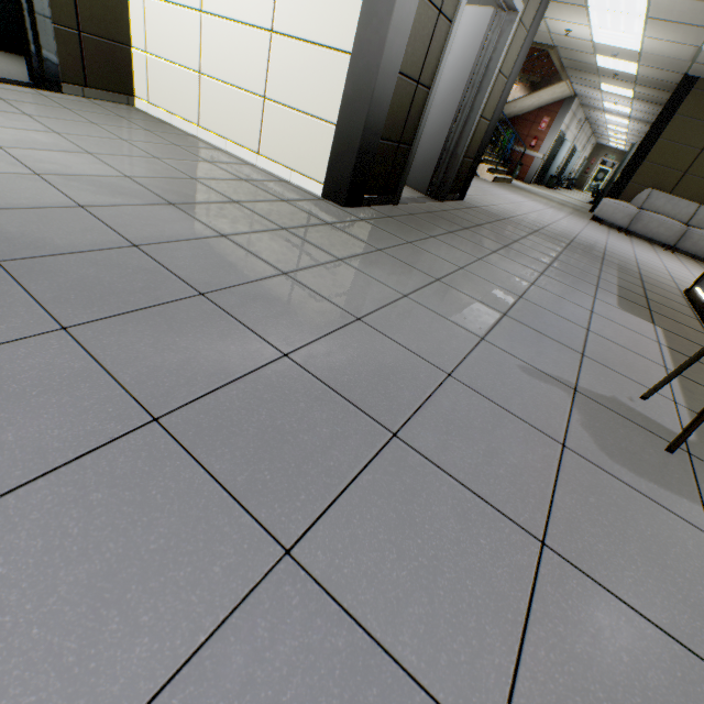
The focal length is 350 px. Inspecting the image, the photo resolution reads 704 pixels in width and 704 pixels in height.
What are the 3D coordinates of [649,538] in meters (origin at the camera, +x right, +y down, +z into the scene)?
(0.93, 0.58, 1.10)

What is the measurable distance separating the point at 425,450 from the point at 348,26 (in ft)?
10.9

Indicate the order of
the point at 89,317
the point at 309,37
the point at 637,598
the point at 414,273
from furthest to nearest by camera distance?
the point at 309,37 > the point at 414,273 > the point at 89,317 > the point at 637,598

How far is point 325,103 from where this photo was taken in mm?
3111

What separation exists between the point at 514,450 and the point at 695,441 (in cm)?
111

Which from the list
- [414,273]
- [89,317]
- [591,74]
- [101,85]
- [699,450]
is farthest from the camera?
[591,74]

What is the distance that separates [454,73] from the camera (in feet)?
14.8

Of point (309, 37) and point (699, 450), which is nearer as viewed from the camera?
point (699, 450)

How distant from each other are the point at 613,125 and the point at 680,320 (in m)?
20.2

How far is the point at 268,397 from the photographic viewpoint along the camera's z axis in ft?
3.72

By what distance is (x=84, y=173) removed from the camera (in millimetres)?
2240

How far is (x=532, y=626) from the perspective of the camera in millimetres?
795

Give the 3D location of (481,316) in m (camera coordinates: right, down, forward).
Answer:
(0.79, -0.22, 2.15)

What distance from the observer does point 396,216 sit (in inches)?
144

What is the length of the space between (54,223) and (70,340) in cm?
93

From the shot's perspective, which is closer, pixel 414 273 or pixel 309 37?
pixel 414 273

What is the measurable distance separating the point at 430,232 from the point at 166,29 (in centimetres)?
367

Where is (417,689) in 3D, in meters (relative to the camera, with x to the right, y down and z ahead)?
(0.12, 0.62, 0.65)

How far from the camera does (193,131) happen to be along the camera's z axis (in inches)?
163

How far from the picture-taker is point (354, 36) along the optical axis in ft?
9.04

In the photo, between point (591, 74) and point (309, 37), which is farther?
point (591, 74)

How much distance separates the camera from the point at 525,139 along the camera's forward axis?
585 inches

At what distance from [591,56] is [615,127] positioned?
1185cm
